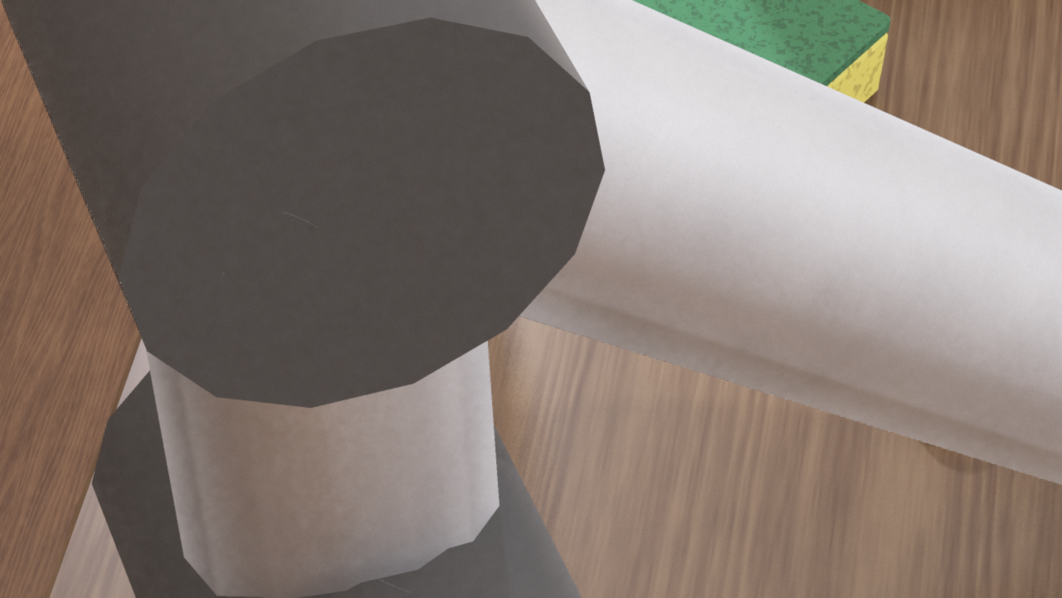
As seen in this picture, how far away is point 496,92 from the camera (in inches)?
22.64

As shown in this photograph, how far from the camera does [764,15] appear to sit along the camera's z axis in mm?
1100

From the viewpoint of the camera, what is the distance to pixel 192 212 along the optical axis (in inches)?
22.35

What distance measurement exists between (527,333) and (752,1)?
15.3cm

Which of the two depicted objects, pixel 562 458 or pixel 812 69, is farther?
pixel 812 69

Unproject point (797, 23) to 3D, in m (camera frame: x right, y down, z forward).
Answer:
(0.089, -0.092, 1.098)

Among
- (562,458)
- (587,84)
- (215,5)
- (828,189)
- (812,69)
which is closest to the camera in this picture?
(215,5)

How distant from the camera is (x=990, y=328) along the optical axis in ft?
2.455

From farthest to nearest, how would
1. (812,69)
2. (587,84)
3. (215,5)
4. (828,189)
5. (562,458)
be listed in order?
(812,69), (562,458), (828,189), (587,84), (215,5)

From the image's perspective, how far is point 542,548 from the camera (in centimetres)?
71.2

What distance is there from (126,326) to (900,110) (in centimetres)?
87.1

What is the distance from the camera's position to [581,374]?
102.0cm

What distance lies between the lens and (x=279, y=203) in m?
0.574

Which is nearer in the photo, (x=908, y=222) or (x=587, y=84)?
(x=587, y=84)

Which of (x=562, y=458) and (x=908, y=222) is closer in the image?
(x=908, y=222)

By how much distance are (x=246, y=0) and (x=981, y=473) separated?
0.487 m

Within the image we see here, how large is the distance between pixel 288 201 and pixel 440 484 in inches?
4.50

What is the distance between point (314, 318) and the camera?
59.7 cm

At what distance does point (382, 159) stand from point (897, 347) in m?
0.190

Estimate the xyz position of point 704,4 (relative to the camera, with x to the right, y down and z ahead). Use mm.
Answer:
(58, -99, 1102)

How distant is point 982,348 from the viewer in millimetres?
750

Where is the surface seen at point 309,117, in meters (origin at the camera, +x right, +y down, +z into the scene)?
(-0.038, -0.031, 0.563)

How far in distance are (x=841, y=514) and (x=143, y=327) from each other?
43.8 centimetres
